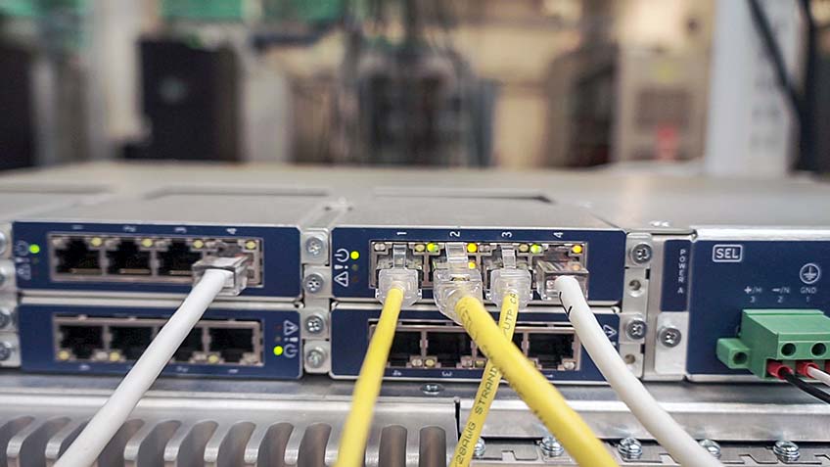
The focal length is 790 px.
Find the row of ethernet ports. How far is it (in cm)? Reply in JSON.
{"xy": [143, 257], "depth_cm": 21.4}
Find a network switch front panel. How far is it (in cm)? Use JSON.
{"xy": [163, 243], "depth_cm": 20.8}
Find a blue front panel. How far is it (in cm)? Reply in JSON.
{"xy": [361, 239], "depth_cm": 20.4}
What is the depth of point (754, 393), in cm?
21.1
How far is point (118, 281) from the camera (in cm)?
21.1
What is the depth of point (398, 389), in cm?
21.1
